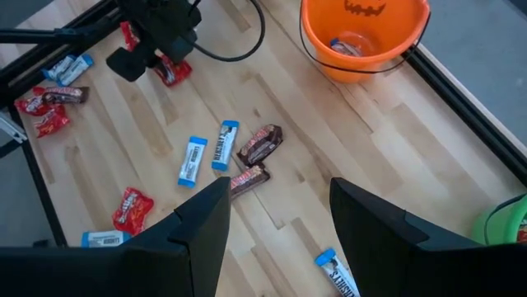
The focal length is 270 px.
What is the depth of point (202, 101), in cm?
53.0
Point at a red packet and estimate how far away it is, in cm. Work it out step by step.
Position in the image: (136, 205)
Opposite edges: (123, 230), (142, 194)
Size in the image = sqrt((142 - 123)**2 + (230 - 194)**2) = 41 px
True size ~ 7.1 cm
Depth = focal length * true size / size in the image = 270 * 7.1 / 41 = 46.8 cm
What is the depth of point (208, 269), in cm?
7.3
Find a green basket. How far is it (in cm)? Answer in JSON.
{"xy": [502, 219], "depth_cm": 30.1}
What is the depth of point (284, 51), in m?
0.524
